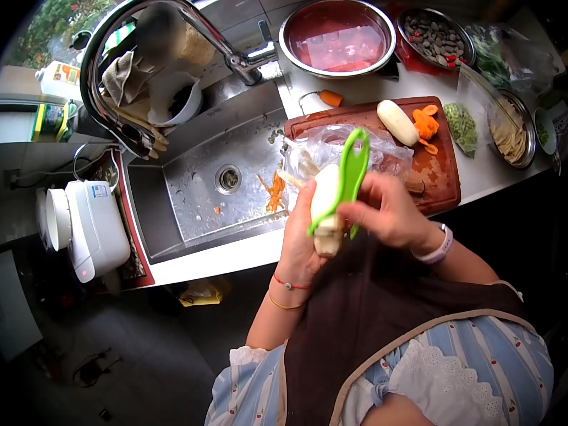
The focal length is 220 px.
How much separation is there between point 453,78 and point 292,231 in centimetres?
59.2

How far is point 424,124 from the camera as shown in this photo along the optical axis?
1.247ft

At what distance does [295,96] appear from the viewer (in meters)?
0.486

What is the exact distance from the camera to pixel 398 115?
37.7cm

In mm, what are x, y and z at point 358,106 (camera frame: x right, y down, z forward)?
(168, -246, 441)

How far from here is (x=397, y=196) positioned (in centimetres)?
20.2

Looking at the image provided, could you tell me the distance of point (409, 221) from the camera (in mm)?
201

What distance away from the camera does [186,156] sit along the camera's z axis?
0.786 metres

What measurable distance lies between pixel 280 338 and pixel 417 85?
62.9cm

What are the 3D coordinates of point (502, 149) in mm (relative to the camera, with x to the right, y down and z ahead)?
(559, -168, 332)

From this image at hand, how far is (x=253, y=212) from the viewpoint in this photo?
779mm

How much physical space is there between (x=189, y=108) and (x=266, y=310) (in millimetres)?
472

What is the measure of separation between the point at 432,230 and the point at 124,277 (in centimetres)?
101.0

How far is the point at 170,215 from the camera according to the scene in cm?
84.0

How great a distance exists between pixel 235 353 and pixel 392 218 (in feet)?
1.005

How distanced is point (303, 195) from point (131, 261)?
30.30 inches

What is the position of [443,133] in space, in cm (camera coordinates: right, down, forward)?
(37.3, -19.0, 39.2)

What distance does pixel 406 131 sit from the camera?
380mm
